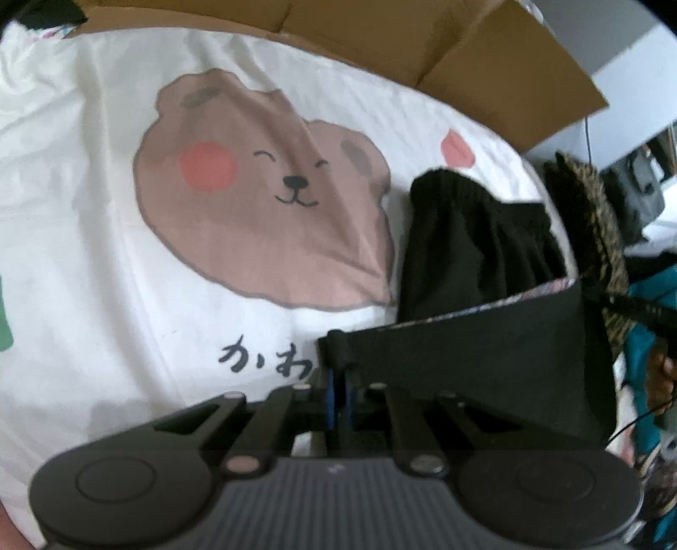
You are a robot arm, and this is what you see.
<question>At what distance from the camera does pixel 395,115 appear (millimetres)?</question>
<answer>287 mm.</answer>
<question>From where this photo was taken, how far away is pixel 326,70 (millimetres)?</question>
<answer>268 mm.</answer>
<question>Can you estimate how far pixel 334,237 is from pixel 462,225 (millimetres)?</question>
<answer>90 mm.</answer>
